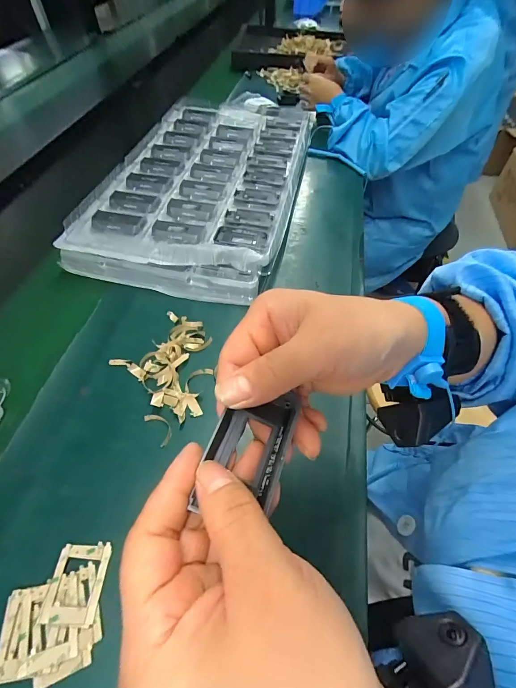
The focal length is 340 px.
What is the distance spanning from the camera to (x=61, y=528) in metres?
0.300

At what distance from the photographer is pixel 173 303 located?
18.22 inches

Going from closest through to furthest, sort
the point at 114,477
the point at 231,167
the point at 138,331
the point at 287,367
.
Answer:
the point at 287,367 → the point at 114,477 → the point at 138,331 → the point at 231,167

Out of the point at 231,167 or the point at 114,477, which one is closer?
the point at 114,477

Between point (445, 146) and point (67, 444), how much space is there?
2.820 ft

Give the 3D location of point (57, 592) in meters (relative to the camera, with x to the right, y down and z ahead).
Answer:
(-0.160, 0.197, 0.270)

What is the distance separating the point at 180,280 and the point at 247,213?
0.157 meters

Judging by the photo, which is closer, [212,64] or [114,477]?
[114,477]

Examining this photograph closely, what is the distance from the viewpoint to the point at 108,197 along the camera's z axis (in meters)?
0.548

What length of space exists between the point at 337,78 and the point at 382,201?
0.323 meters

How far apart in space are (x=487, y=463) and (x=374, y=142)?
668 millimetres

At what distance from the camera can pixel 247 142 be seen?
2.219ft

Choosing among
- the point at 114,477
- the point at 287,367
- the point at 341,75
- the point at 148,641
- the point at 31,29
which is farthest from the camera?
the point at 31,29

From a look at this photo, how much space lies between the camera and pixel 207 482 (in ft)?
0.499

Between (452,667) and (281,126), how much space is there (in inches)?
32.82

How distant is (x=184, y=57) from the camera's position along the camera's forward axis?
42.14 inches

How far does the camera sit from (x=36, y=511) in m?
0.306

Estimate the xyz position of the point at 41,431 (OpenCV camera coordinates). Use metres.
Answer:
(-0.222, 0.090, 0.348)

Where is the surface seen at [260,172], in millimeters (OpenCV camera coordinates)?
(5, -307, 608)

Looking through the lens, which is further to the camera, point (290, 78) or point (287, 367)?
point (290, 78)

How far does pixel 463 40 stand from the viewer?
0.600m

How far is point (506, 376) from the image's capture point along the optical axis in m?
0.239

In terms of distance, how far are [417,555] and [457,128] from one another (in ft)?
2.533
